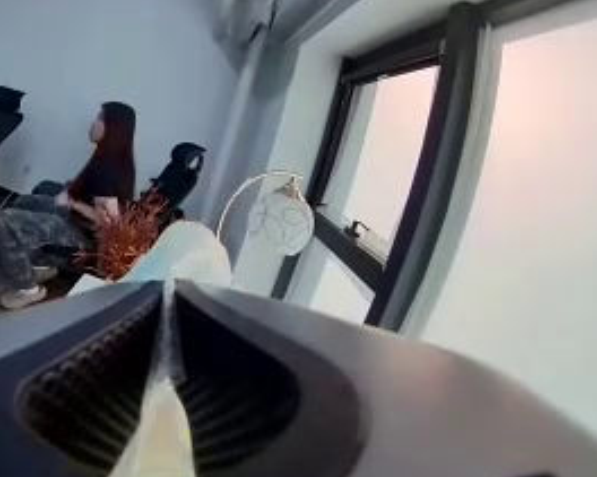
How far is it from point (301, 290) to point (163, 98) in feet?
6.143

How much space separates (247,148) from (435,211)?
5.730 feet

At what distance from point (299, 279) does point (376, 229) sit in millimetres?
717

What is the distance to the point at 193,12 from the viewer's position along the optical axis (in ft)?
7.789

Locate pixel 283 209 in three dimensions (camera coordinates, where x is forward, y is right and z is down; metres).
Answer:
(0.691, -0.027, -0.056)

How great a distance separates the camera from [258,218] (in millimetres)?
702

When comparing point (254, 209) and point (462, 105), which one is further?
point (462, 105)

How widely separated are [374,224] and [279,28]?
1.525m

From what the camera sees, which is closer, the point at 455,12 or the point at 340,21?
the point at 455,12

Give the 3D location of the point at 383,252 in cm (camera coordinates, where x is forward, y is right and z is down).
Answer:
(135.3, 30.9, 5.4)

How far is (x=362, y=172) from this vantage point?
1.665m

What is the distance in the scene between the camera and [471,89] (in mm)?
992

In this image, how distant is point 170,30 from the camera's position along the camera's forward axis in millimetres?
2363

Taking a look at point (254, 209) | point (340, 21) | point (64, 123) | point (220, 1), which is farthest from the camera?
point (64, 123)

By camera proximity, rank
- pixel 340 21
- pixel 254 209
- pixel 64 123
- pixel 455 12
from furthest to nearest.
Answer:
pixel 64 123
pixel 340 21
pixel 455 12
pixel 254 209

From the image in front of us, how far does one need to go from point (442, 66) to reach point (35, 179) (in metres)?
3.105

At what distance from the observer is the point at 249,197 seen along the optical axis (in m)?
2.093

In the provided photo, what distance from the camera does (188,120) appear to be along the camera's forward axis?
2660 millimetres

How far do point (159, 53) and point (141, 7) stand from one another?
1.477 ft

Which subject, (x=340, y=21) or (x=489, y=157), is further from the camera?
(x=340, y=21)

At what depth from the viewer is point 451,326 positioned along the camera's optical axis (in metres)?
1.018

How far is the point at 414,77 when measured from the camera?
4.343 feet

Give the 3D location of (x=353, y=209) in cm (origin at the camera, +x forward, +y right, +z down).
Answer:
(168.6, 25.9, -13.1)
